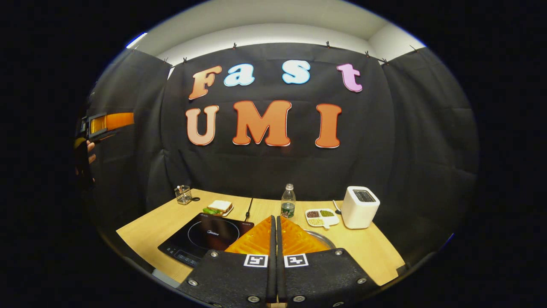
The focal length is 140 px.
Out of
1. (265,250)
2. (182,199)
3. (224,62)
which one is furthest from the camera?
(224,62)

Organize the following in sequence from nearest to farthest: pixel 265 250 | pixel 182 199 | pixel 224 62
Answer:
1. pixel 265 250
2. pixel 182 199
3. pixel 224 62

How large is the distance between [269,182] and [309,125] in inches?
17.74

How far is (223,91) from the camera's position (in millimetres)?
734

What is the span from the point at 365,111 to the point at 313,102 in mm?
365

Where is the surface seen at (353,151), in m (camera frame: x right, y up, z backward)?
(0.497, 0.044, -0.754)

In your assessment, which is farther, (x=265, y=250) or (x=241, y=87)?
(x=241, y=87)

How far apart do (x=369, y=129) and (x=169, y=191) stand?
4.896 ft

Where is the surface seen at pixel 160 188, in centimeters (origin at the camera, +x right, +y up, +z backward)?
(-86.1, -26.3, -74.3)

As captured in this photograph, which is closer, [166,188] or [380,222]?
[380,222]

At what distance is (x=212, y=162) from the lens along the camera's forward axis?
81.2 cm

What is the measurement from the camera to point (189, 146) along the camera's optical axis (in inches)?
29.95

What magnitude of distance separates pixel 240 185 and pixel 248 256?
82.0cm

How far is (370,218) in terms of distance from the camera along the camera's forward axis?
0.397 metres

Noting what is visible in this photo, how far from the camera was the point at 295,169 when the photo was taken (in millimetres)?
803

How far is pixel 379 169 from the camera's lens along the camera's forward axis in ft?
2.399

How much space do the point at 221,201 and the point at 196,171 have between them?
1.084 feet

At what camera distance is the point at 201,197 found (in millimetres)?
735

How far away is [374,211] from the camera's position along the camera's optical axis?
15.43 inches

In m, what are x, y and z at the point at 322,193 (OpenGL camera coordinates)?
(0.302, -0.258, -0.804)

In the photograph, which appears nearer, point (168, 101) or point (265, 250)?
point (265, 250)

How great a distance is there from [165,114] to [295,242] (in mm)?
1038

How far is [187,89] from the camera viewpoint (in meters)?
0.685
